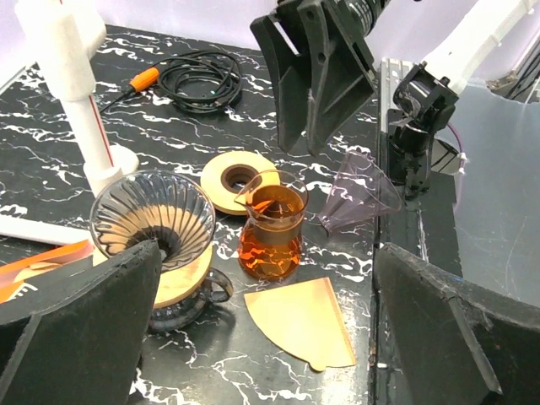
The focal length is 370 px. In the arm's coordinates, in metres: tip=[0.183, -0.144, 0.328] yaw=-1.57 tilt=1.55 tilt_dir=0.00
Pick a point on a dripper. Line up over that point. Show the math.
Dripper: at (363, 197)
Spot straight below the gripper: (242, 402)
Offset right in the picture: about 0.171 m
Offset up in the picture: about 0.289 m
Picture right, in the arm's axes = (cos(yaw), sin(yaw)) = (cos(-1.57), sin(-1.57)) = (0.001, -1.000)
Picture up, in the arm's axes = (-sin(yaw), cos(yaw)) = (1.000, 0.001)
Move = offset right * picture right + offset up * picture up = 0.171 * (0.001, -1.000) + 0.289 * (1.000, 0.001) = (0.289, -0.171) m
New position = tip + move = (0.183, -0.144) + (0.289, -0.171) = (0.472, -0.315) m
Length of the move = sqrt(0.289^2 + (-0.171)^2) = 0.336 m
Lined up before the move (within 0.02 m)? 0.336 >= 0.02, so no
